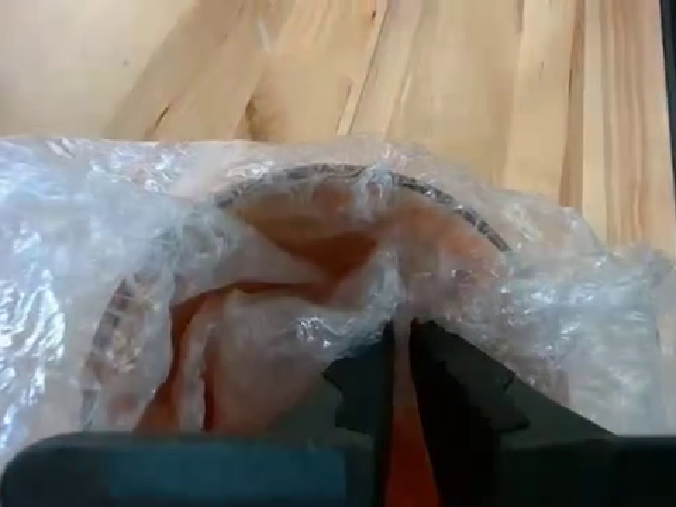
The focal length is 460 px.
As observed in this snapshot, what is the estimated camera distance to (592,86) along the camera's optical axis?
0.288 m

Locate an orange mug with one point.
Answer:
(276, 276)

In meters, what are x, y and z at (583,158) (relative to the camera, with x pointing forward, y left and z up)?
(0.262, -0.146, 0.056)

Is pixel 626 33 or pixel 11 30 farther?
pixel 626 33

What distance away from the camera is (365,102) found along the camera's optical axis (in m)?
0.248

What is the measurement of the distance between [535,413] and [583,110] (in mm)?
275

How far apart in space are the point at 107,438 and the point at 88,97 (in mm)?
225

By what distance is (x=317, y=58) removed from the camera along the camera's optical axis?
0.834 feet

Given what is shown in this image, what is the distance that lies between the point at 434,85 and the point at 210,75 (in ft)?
0.407

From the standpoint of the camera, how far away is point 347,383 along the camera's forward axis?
0.070 meters

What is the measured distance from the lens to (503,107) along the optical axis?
10.47 inches

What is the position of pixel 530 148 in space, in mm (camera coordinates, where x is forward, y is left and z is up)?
(257, -111, 61)

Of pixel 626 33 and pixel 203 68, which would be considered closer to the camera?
pixel 203 68

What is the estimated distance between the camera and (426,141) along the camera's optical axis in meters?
0.245

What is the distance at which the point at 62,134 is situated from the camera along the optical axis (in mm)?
209

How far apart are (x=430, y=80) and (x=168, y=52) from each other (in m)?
0.143

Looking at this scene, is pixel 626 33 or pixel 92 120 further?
pixel 626 33

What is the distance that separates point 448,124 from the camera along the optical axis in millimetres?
253
